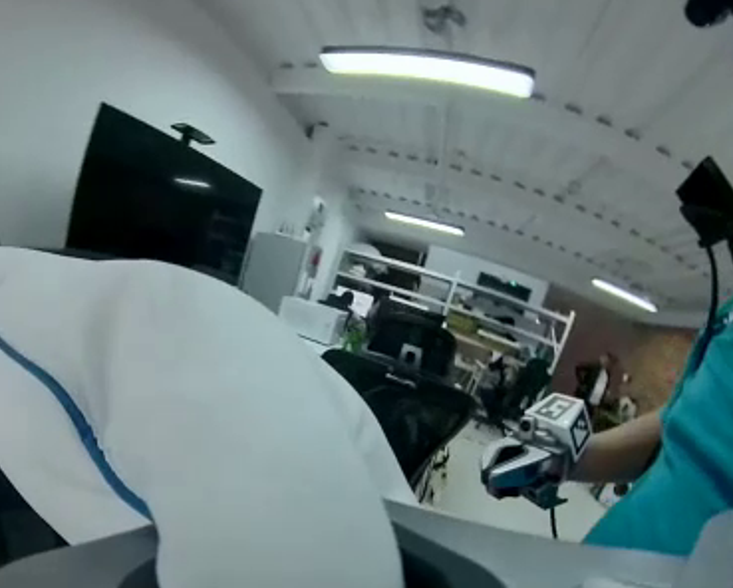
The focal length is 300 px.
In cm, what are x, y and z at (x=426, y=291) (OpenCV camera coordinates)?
(95.1, -5.8, 489.4)

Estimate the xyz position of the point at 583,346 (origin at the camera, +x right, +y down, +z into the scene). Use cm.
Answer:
(385.8, 77.2, 487.9)

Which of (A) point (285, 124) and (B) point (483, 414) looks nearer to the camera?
(A) point (285, 124)

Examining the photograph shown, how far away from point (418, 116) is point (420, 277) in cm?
264.1

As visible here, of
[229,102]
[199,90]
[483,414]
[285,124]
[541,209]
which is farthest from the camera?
[483,414]

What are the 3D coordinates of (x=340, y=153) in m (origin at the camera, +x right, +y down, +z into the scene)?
(-0.282, -1.777, 3.748)

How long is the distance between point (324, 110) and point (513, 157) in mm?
1883

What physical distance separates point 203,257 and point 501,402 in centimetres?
384.6

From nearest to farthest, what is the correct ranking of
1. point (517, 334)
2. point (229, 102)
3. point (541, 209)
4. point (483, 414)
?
point (229, 102), point (541, 209), point (483, 414), point (517, 334)

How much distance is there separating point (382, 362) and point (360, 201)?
15.021 ft

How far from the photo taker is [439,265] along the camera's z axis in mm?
5040

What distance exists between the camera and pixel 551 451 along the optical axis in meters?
0.352

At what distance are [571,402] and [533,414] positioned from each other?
2.32 inches

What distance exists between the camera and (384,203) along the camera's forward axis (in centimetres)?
499.8

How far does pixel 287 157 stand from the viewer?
289.1cm

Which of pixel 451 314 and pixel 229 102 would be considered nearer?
pixel 229 102

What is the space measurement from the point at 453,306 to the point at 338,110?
3160 mm

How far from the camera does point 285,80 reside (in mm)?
2280

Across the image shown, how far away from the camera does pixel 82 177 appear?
82.5 centimetres

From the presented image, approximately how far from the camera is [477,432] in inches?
133.42

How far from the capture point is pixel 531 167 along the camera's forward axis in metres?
2.909

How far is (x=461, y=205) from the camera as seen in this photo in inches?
177.25

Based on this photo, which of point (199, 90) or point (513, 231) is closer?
point (199, 90)
